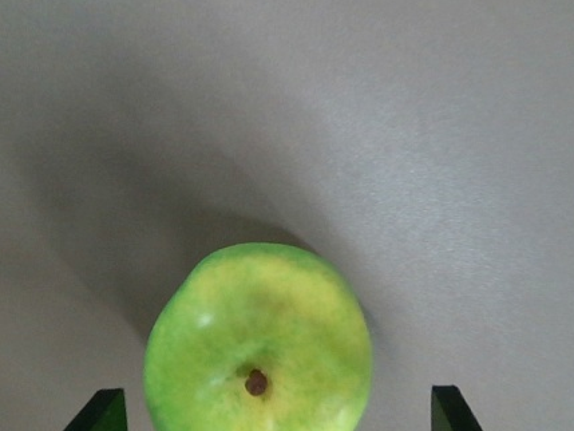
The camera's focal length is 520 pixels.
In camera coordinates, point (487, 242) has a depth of 21.1 centimeters.
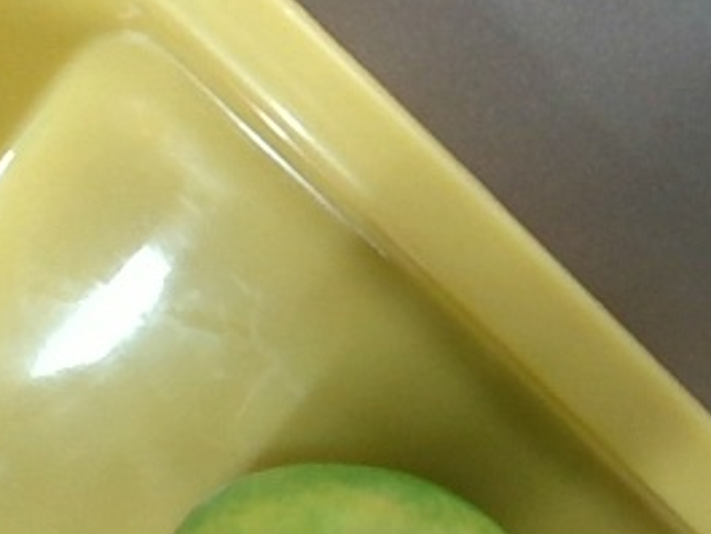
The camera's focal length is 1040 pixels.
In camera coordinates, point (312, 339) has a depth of 18.2 centimeters.
